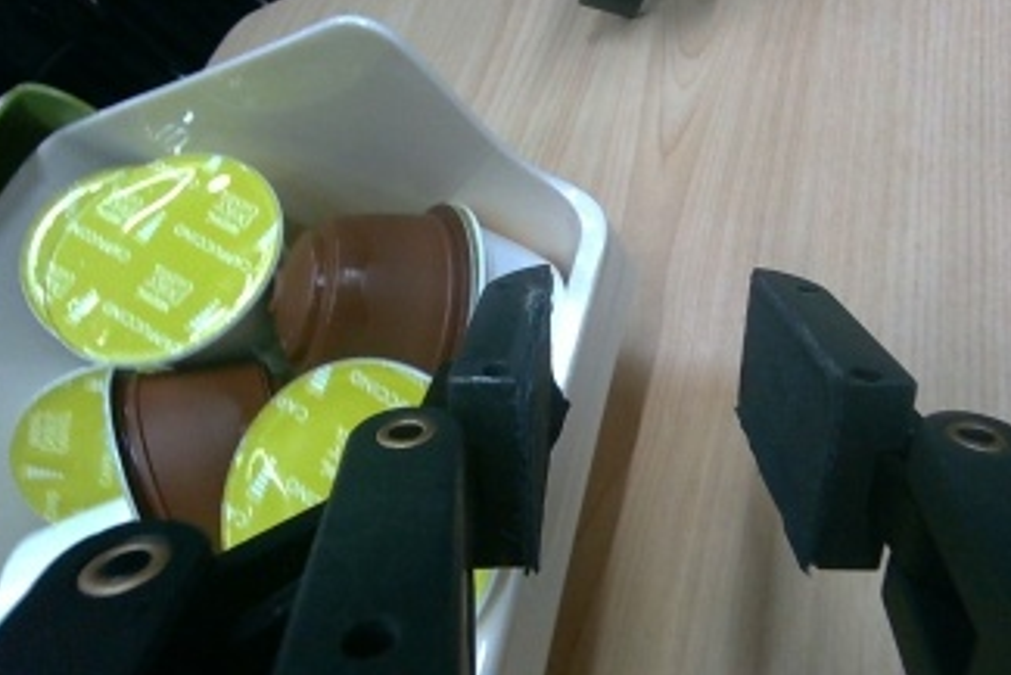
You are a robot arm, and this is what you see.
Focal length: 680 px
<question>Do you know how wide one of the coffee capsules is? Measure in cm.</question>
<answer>5.9 cm</answer>
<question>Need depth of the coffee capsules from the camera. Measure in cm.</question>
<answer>14.9 cm</answer>
